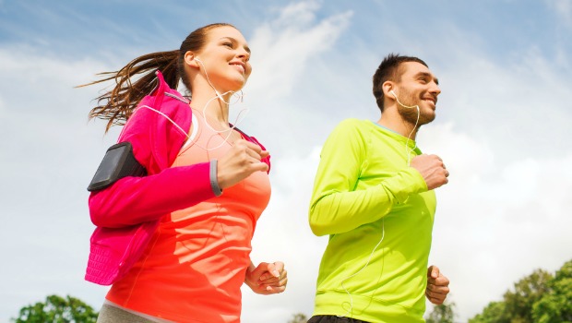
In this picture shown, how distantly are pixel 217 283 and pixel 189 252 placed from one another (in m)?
0.21

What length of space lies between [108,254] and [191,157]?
2.21 feet

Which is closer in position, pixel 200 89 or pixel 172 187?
pixel 172 187

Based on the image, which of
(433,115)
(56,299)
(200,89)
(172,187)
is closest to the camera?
(172,187)

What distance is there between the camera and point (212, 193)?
2.77 metres

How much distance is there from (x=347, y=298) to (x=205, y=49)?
6.08 feet

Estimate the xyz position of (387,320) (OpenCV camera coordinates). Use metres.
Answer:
(0.64, 1.01, 3.95)

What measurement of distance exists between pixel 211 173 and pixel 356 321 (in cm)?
170

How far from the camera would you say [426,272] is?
4.33 meters

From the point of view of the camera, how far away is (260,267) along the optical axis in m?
3.72

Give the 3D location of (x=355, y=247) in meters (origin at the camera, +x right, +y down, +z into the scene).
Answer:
(0.47, 0.59, 4.21)

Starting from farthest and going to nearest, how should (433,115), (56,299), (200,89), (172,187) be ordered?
1. (56,299)
2. (433,115)
3. (200,89)
4. (172,187)

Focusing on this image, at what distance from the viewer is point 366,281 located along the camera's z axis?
403 cm

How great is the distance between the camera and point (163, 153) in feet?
10.3

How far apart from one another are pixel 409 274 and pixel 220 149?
1.61m

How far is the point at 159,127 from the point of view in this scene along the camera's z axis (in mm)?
3182

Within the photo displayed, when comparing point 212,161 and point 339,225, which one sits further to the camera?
point 339,225

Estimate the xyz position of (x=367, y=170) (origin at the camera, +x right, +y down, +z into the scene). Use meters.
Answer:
(0.59, 0.06, 4.49)

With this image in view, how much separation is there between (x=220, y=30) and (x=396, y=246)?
6.09ft

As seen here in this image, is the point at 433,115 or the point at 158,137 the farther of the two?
the point at 433,115

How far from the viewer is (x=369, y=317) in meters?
3.94

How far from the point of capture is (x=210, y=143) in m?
3.40

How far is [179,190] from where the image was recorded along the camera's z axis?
2768 millimetres
